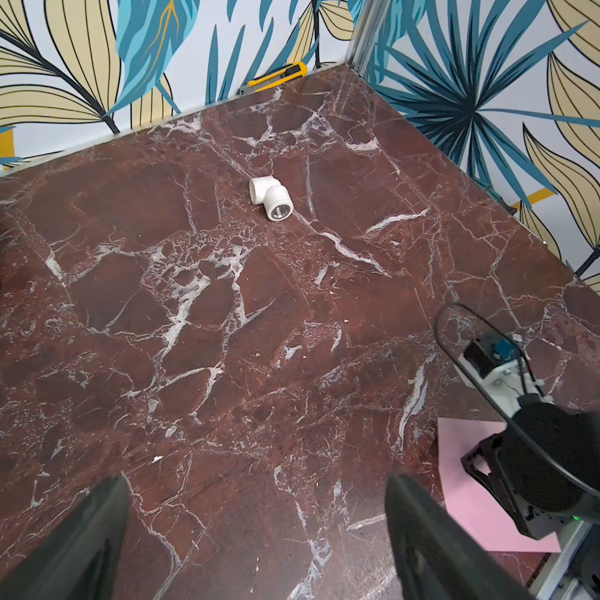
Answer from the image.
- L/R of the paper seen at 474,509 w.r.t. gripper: right
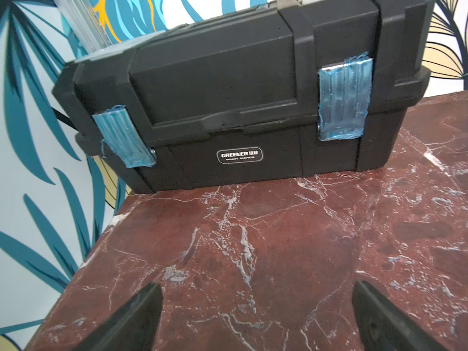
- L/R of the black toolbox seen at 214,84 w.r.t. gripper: left
